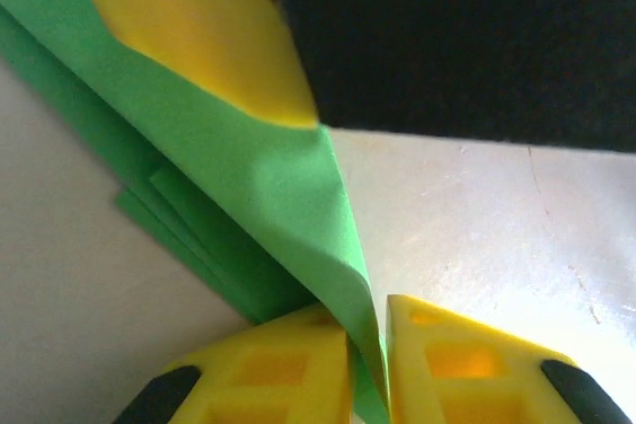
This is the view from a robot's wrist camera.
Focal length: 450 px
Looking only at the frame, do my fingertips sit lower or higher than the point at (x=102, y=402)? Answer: Higher.
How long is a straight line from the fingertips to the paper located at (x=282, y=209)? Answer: 33mm.
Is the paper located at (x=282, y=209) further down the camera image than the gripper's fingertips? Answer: No.
